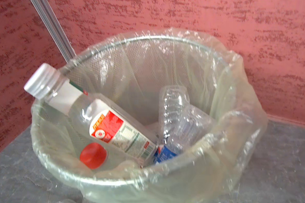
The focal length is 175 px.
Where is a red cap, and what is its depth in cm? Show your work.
Location: (93, 155)
Edge pixels: (84, 147), (102, 163)
Size in pixels = √((102 − 84)² + (163 − 147)²) = 24 px
Physical size ≈ 3.0 cm
Distance = focal length × physical size / size in pixels = 175 × 3.0 / 24 = 21.9 cm
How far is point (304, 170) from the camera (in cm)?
43.2
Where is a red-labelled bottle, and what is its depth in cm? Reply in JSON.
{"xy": [109, 126], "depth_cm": 25.7}
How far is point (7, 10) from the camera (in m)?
0.53
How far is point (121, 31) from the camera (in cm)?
55.7
